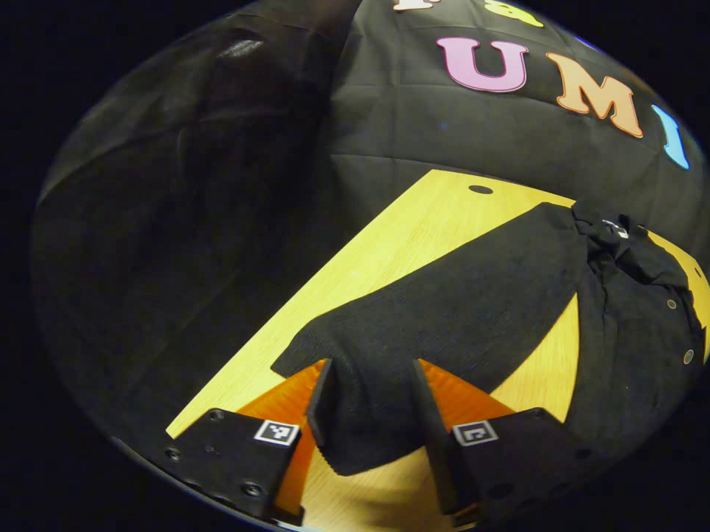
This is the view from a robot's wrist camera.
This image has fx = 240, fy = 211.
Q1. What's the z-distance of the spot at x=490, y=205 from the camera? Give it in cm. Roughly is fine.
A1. 32

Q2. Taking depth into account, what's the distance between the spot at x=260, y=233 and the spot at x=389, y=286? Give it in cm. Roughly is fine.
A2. 44

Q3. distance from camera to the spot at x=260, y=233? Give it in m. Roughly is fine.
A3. 0.53

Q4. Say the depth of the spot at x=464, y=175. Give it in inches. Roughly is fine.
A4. 20

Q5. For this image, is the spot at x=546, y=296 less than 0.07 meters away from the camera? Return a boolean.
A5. false

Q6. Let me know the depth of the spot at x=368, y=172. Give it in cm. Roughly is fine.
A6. 79

